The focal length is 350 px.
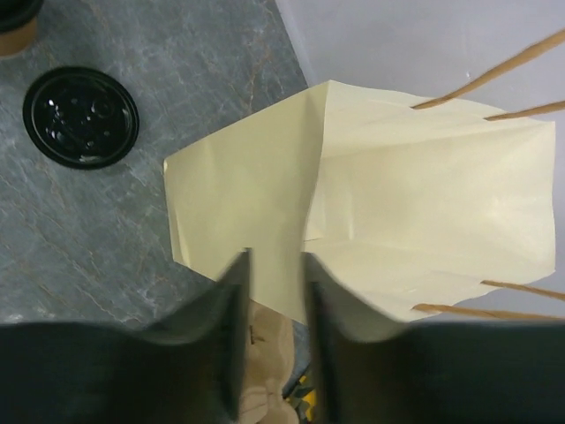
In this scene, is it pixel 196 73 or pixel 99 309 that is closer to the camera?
pixel 99 309

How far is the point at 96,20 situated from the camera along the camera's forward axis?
33.2 centimetres

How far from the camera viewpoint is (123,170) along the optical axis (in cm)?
34.7

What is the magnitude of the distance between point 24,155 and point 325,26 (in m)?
0.35

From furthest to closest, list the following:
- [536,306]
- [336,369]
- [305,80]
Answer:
[305,80] > [536,306] > [336,369]

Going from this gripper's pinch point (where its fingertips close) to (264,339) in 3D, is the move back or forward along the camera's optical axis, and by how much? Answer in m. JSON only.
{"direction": "forward", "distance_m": 0.222}

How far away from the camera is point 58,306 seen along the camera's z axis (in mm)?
320

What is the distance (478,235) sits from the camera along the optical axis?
0.25 m

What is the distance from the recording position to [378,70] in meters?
0.39

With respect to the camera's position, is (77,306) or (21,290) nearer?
(21,290)

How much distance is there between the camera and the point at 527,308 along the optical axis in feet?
1.25

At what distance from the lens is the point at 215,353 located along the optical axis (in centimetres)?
6.6

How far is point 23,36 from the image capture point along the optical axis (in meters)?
0.27

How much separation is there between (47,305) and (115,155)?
152mm

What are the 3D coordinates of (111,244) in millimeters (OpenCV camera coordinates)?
(-169, 31, 343)

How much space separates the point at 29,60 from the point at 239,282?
0.33 m

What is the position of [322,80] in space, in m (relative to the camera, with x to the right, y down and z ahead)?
(0.055, -0.174, 0.455)

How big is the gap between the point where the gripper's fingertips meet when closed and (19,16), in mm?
242

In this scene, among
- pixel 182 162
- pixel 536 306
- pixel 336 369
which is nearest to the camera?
pixel 336 369

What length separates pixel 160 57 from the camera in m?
0.36

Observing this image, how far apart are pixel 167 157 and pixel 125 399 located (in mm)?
349

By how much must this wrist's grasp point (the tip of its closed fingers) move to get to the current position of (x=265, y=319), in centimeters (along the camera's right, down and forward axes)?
(-1.5, 9.2, 21.6)

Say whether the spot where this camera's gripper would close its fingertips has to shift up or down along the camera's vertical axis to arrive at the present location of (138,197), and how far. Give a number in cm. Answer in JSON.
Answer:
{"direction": "up", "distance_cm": 3.7}

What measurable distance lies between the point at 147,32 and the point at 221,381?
383 mm

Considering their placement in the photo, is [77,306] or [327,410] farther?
[77,306]

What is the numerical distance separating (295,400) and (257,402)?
0.432 ft

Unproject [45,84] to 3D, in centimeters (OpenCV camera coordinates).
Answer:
(-19.9, -10.8, 28.8)
